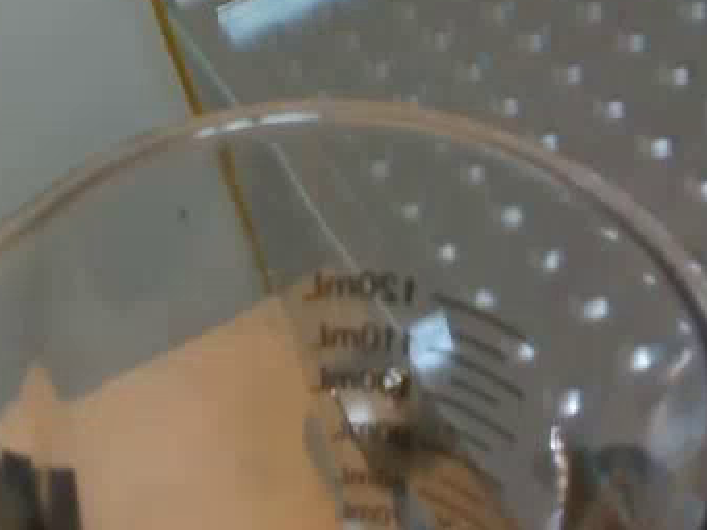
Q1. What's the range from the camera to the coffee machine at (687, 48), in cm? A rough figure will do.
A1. 31 cm

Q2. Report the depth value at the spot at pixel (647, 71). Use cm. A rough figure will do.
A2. 30 cm

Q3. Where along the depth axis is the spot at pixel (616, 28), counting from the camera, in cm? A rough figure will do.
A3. 32 cm

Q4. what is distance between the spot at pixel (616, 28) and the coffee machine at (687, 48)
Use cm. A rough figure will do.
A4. 2 cm

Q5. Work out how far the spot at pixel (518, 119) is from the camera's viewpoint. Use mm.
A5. 303 mm

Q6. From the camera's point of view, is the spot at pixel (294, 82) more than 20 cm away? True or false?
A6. True

